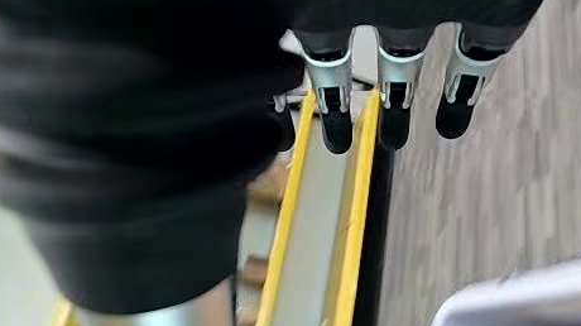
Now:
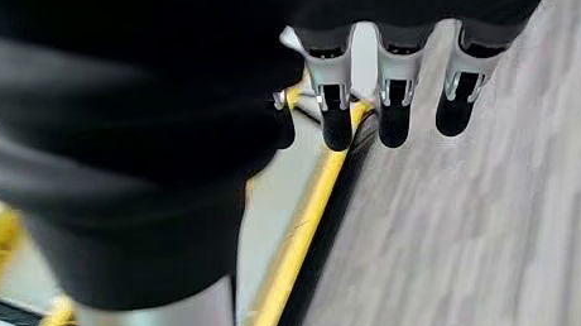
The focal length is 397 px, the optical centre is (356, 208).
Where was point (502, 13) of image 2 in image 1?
on the gripper
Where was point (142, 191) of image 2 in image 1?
on the gripper
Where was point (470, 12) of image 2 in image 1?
on the gripper
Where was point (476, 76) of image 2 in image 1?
on the gripper
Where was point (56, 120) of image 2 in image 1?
on the gripper
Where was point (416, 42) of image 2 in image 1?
on the gripper
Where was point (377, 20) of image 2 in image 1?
on the gripper
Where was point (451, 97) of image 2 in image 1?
on the gripper
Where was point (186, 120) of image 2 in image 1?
on the gripper
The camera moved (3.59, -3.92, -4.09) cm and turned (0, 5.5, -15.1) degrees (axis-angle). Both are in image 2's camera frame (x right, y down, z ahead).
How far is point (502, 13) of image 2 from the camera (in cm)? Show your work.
Same point in image 1: it moves with the camera, so can't triangulate
Estimated depth ≈ 7.8 cm
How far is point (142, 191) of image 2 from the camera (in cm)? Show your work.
Same point in image 1: it moves with the camera, so can't triangulate
Estimated depth ≈ 5.6 cm
